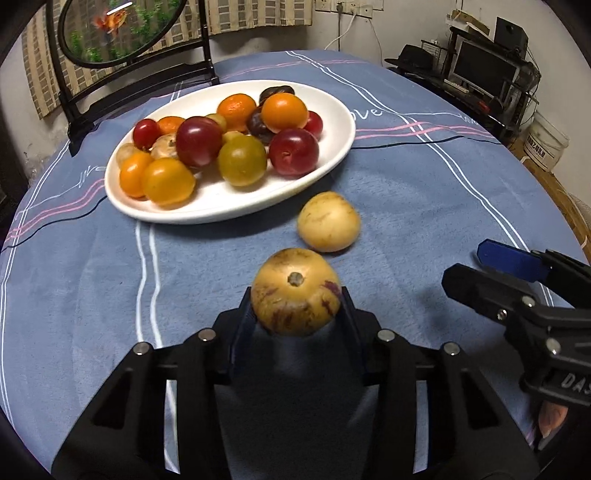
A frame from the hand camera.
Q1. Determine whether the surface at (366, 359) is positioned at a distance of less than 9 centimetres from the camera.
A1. yes

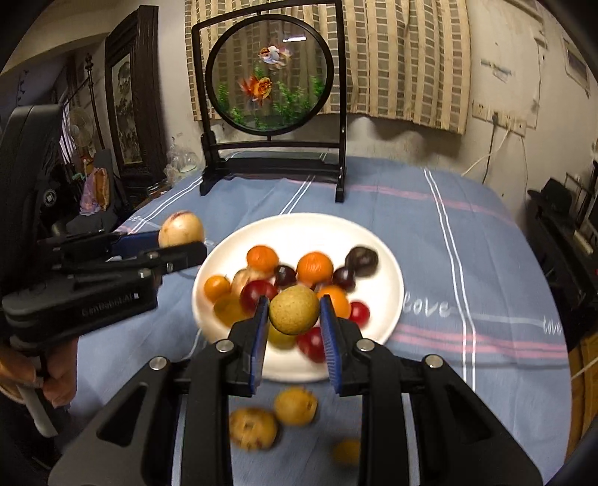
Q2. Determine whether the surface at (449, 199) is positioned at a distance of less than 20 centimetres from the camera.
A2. no

